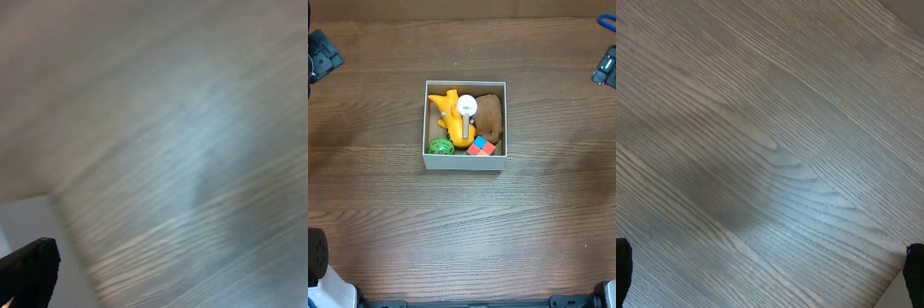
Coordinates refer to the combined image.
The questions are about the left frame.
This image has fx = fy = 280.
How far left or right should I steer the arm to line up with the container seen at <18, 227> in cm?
left 18.7 cm
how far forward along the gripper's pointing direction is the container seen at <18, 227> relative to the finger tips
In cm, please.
~17.1 cm
